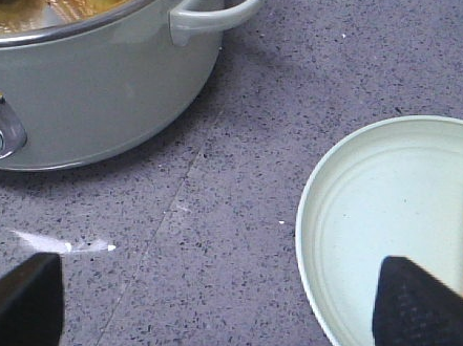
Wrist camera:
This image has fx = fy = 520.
Distance from the jaw tips to the cream plate along the approach axis?
224 mm
Right or left: which way to slide the gripper toward the cream plate?
right
